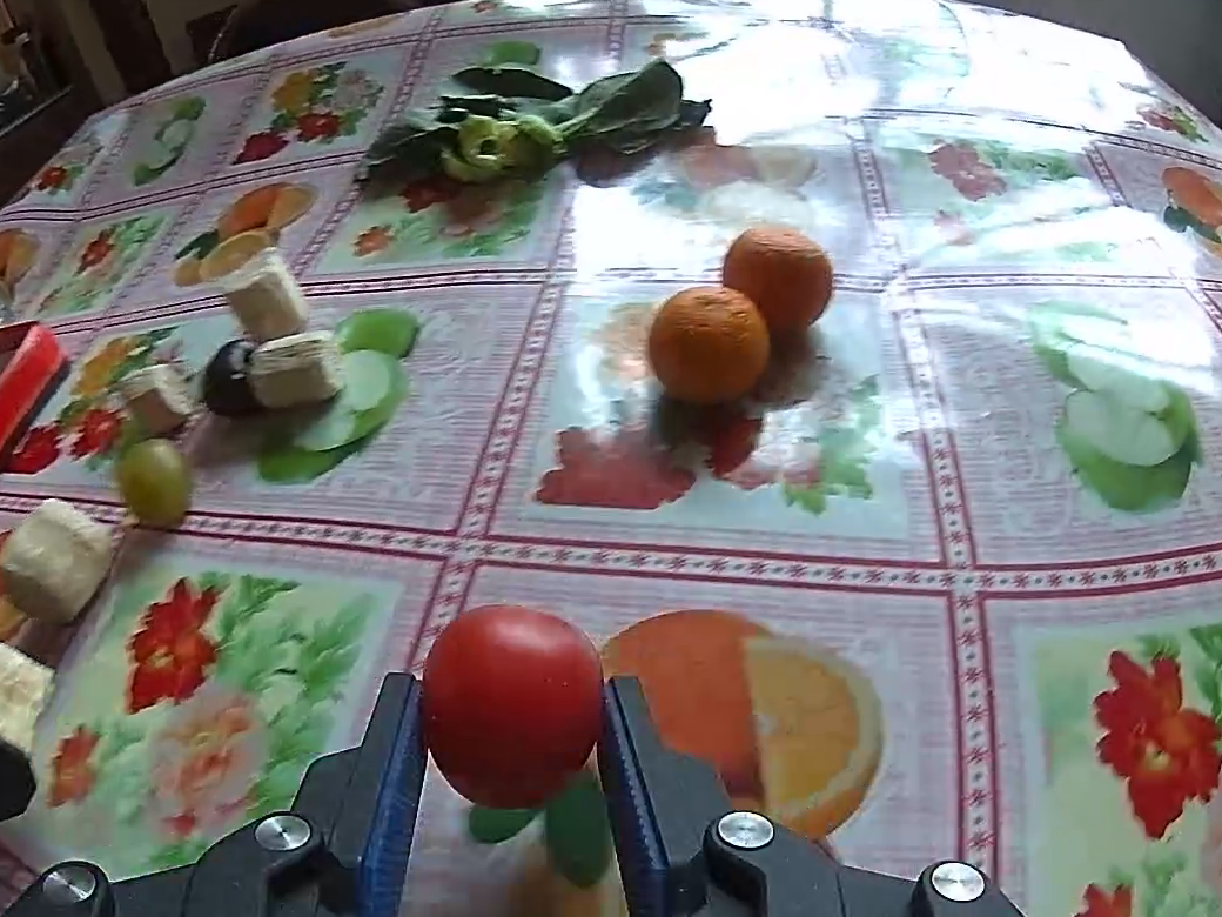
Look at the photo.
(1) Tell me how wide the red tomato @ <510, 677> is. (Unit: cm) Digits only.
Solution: 2.8
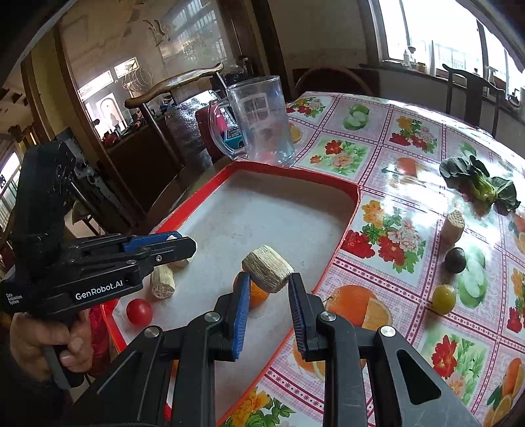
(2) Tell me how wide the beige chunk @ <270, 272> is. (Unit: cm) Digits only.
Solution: 2.9
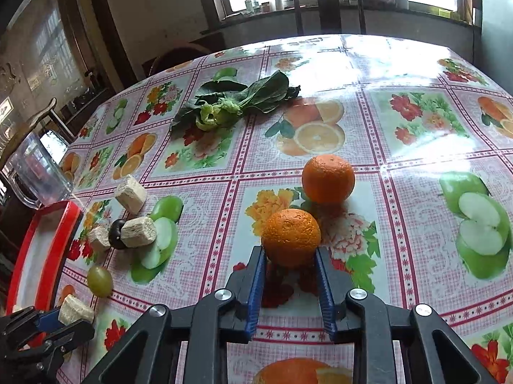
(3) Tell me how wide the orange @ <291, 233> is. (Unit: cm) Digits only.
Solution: 3.1
